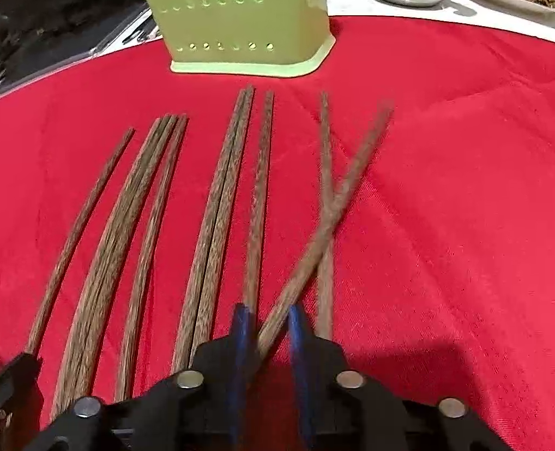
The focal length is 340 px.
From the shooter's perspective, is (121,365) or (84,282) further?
(84,282)

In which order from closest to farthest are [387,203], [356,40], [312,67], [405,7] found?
[387,203] → [312,67] → [356,40] → [405,7]

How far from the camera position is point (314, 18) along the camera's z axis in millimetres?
215

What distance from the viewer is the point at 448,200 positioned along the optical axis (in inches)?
6.03

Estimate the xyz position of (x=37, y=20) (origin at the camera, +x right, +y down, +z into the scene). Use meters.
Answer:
(-0.446, -0.389, 0.420)

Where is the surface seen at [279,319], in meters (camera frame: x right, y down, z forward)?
(0.001, 0.038, 0.133)

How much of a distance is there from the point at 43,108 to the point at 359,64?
0.340 meters

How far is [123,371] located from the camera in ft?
0.412

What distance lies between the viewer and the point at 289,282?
140 millimetres

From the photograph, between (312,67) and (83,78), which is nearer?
(312,67)

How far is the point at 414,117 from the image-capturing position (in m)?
0.189

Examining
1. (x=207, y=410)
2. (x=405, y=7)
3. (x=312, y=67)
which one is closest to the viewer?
(x=207, y=410)

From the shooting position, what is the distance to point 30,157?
0.249m

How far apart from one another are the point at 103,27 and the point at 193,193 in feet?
1.450

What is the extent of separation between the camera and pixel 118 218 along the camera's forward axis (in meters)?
0.176

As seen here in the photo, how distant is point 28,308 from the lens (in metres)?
0.157

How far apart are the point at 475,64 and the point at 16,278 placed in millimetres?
377

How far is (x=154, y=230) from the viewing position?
168 millimetres

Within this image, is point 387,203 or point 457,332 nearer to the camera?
point 457,332

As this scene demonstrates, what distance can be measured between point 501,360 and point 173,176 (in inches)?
7.72

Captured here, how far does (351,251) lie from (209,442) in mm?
105

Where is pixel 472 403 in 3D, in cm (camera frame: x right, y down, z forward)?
(7.7, 6.9, 10.2)

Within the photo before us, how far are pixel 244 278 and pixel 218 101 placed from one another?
0.469ft
